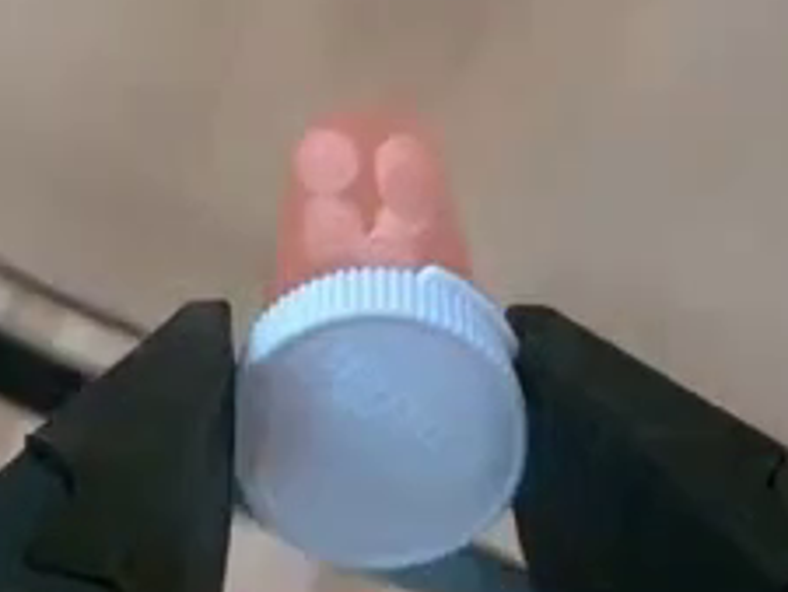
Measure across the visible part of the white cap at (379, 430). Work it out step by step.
Physical size ≈ 2.5 cm
Edges: (379, 271), (379, 565)
Size in pixels = 565 - 271 = 294 px
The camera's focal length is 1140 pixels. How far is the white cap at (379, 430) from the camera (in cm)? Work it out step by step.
Depth = focal length · physical size / size in pixels = 1140 · 2.5 / 294 = 9.7 cm
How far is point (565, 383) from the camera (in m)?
0.09
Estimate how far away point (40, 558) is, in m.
0.06
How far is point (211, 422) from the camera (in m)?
0.08
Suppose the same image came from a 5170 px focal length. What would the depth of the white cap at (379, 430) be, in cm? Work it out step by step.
Depth = focal length · physical size / size in pixels = 5170 · 2.5 / 294 = 44.0 cm
